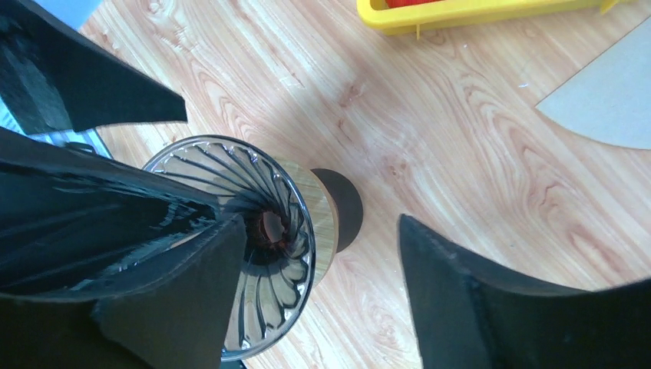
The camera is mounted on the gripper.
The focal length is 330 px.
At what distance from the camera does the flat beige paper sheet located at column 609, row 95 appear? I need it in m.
It's roughly 0.279 m from the lens.
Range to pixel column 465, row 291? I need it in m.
Somewhere near 0.078 m.
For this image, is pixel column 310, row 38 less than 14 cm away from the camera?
No
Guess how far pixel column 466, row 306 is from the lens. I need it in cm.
Its depth is about 7.8 cm.
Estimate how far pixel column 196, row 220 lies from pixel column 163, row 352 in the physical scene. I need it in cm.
I get 5.4 cm.
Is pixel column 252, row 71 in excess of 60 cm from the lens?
No
